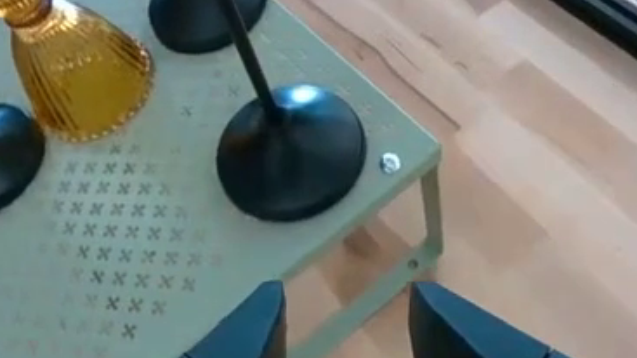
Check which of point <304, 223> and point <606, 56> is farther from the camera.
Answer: That's point <606, 56>.
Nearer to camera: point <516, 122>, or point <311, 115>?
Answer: Going with point <311, 115>.
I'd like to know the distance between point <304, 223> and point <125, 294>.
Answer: Around 8.5 cm.
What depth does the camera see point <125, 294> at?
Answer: About 24.4 cm from the camera.
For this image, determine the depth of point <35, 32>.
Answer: Roughly 26.4 cm from the viewpoint.
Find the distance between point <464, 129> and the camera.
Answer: It's about 40.9 cm away.
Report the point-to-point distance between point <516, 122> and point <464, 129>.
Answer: 3.6 cm
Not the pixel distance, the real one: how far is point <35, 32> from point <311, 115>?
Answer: Around 13.6 cm, point to point.
